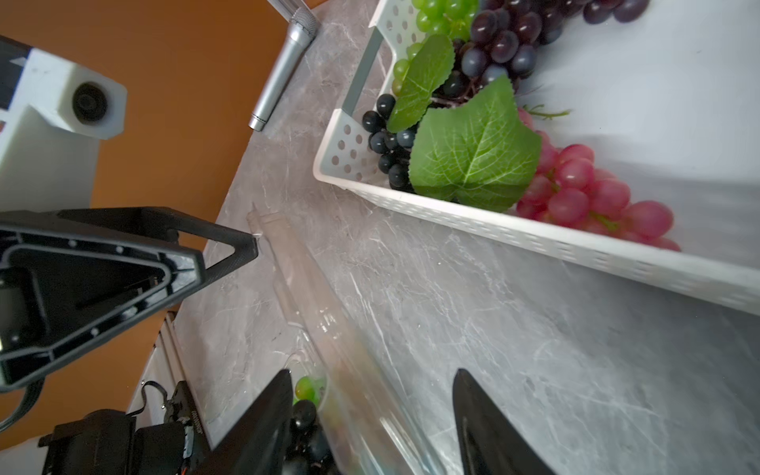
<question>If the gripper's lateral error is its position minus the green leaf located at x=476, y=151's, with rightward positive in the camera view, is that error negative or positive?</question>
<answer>Negative.</answer>
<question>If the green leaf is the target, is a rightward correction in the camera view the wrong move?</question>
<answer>No.</answer>
